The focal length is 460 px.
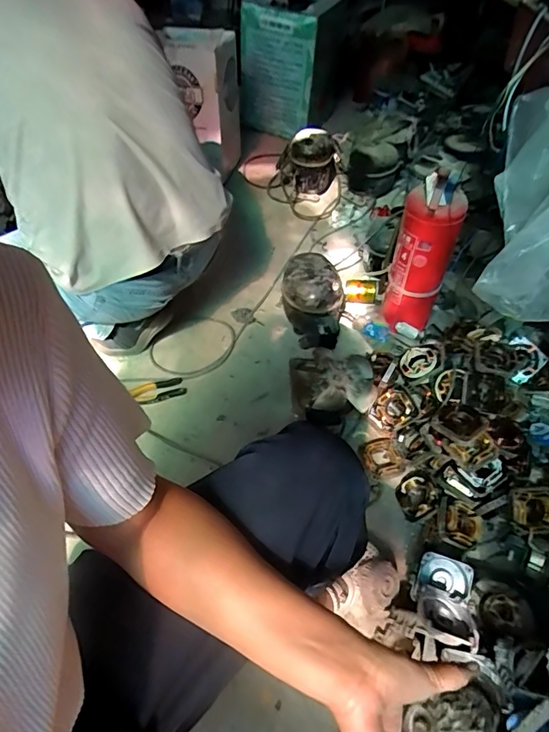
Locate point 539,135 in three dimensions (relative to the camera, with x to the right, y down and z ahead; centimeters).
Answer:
(39.6, -34.4, 68.5)

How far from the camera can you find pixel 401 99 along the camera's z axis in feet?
6.084

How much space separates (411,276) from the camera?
3.504 ft

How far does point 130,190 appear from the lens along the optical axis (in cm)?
78.0

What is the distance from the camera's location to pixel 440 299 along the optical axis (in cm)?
128.0

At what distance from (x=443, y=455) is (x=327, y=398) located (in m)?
0.263

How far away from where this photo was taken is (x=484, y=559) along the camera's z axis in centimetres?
86.6

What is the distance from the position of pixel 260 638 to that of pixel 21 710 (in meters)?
0.169

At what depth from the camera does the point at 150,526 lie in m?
0.381

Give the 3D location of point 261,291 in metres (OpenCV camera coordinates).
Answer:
(-0.039, -0.220, 1.353)

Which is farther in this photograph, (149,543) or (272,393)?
(272,393)

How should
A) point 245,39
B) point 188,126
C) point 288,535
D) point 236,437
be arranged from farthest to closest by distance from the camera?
point 245,39 > point 236,437 > point 188,126 > point 288,535

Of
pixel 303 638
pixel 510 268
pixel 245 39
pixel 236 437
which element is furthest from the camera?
pixel 245 39

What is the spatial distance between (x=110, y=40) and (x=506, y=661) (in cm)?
112.9

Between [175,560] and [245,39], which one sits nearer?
[175,560]

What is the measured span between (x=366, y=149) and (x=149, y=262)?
937mm

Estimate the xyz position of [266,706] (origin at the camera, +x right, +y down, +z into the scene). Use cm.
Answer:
(-1.3, 52.7, 71.0)

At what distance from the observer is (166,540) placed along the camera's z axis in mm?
378

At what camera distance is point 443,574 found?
77.4 centimetres

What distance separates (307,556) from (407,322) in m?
0.837

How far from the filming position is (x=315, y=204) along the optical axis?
158.2 centimetres

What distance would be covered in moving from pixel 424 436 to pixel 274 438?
1.734ft

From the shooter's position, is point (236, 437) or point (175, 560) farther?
point (236, 437)
